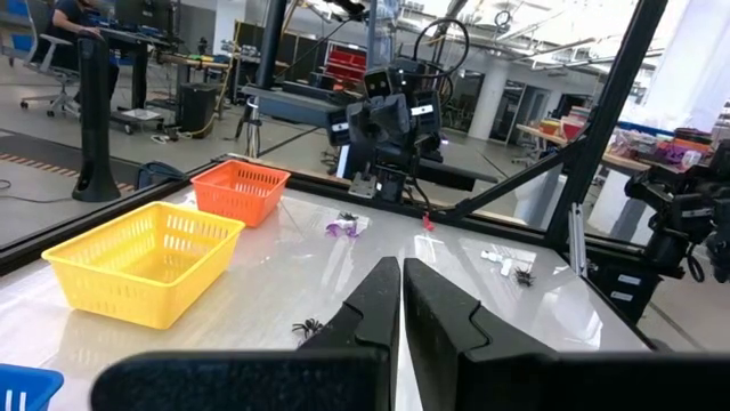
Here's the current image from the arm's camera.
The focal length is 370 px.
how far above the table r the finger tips Approx. 194mm.
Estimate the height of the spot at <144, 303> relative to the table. Approx. 30mm.
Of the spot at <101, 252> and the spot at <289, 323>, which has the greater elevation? The spot at <101, 252>.
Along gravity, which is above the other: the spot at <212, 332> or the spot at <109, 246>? The spot at <109, 246>.
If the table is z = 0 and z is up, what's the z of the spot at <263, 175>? Approx. 35mm.
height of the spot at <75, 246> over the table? Approx. 51mm.
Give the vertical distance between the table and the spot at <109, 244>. Approx. 36mm.
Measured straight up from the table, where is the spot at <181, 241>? Approx. 17mm.
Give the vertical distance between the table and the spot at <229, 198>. Approx. 37mm.
